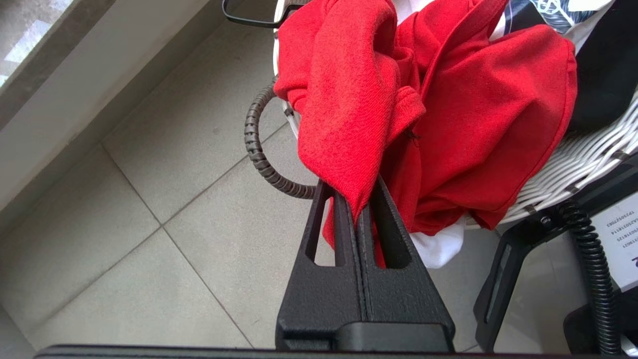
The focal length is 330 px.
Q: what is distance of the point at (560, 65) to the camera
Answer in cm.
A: 22.0
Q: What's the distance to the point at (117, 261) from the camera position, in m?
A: 0.801
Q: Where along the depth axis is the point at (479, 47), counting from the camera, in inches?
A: 8.0
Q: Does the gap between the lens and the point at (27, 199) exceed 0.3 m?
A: Yep.
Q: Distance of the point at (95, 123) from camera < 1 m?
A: Yep.
